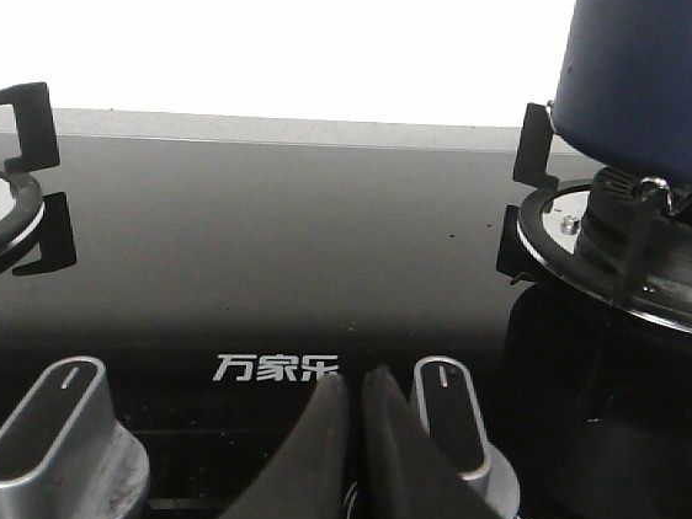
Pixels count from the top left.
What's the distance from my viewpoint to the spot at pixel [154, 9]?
507mm
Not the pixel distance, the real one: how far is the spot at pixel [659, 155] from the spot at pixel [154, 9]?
422mm
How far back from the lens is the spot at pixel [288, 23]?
518mm
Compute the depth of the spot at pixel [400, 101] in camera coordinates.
553mm
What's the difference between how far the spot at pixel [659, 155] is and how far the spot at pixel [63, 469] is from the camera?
103mm
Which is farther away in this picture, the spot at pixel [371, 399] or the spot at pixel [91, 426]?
the spot at pixel [91, 426]
